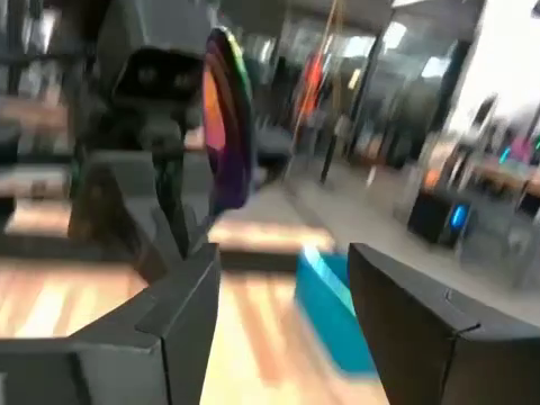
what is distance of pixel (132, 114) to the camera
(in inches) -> 7.0 inches
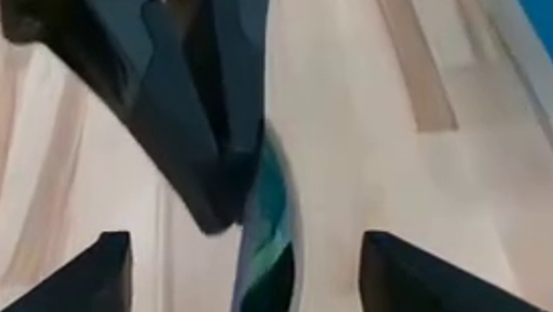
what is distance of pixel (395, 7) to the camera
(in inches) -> 18.0 inches
